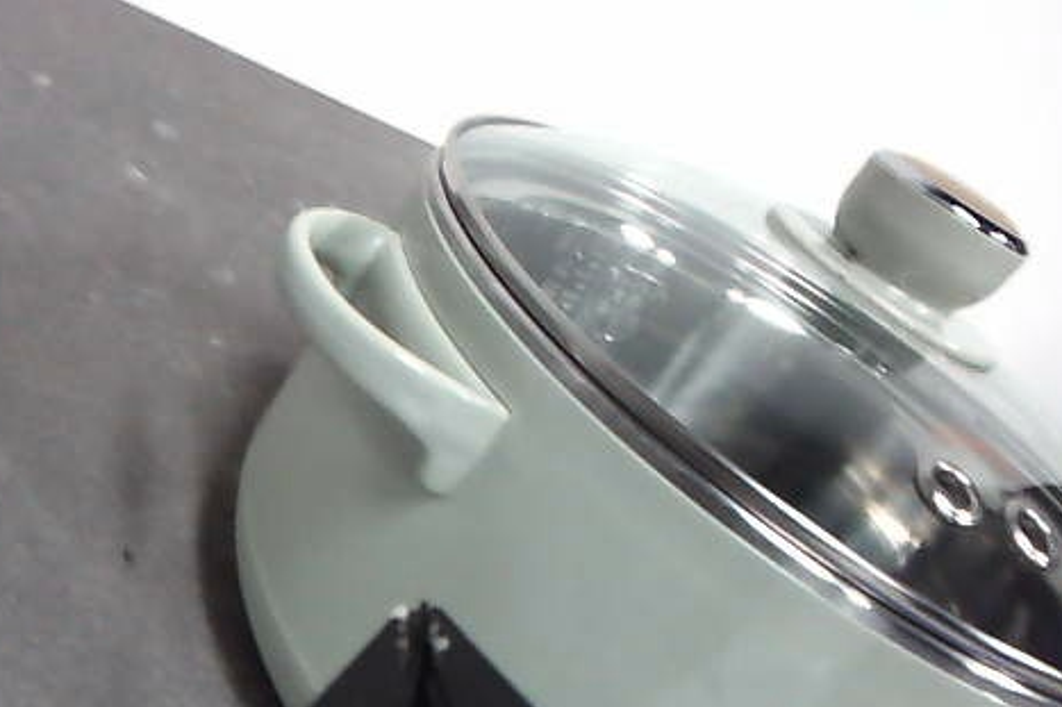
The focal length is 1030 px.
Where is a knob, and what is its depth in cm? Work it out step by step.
Position in the image: (915, 228)
Opposite edges: (850, 183), (1000, 283)
Size in the image = √((1000 - 850)² + (283 - 183)²) = 180 px
Physical size ≈ 4.3 cm
Distance from the camera = focal length × physical size / size in the image = 1030 × 4.3 / 180 = 24.6 cm
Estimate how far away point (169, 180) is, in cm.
49.9
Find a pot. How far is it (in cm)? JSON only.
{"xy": [687, 435], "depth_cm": 18.9}
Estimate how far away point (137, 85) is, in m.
0.573
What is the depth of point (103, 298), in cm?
39.2
